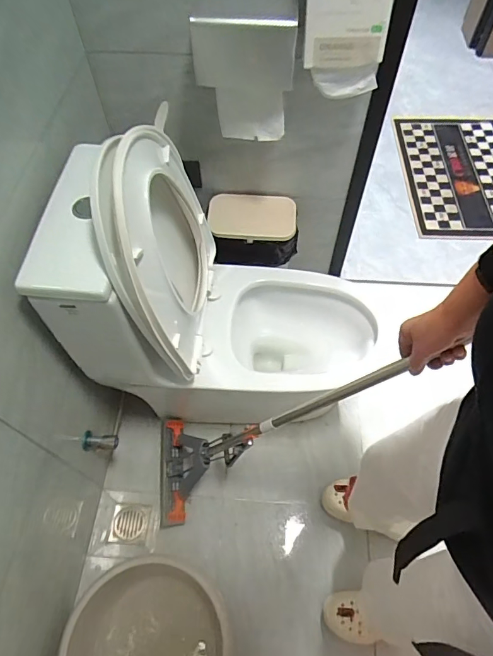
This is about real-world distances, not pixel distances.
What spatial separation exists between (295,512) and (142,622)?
1.521ft

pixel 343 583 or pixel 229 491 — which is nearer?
pixel 343 583

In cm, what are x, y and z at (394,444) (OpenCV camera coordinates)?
(25.4, 20.0, 73.6)

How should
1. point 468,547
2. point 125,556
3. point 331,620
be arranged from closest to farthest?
point 468,547 → point 331,620 → point 125,556

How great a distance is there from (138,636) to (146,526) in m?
0.261

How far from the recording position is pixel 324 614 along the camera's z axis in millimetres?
1081

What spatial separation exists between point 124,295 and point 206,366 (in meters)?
0.329

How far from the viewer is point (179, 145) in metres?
1.152

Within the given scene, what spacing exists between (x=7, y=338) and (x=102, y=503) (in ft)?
2.130

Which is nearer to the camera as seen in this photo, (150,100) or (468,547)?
(468,547)

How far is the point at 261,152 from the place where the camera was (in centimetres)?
116.3

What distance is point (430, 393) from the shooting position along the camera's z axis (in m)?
1.151

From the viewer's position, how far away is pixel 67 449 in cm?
110.2

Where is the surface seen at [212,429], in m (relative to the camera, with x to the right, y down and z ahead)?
(-0.106, 0.312, 1.329)

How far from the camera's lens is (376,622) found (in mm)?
1010

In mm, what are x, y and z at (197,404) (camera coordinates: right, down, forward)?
(-139, 217, 1223)

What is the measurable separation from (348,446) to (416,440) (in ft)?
1.954

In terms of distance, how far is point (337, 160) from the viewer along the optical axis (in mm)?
1198

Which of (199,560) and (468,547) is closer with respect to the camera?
(468,547)

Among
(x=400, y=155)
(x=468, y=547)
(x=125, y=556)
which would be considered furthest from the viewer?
(x=400, y=155)

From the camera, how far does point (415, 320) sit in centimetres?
58.7

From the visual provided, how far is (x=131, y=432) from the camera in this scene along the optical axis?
1.292 metres

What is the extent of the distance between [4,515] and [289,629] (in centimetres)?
72.4
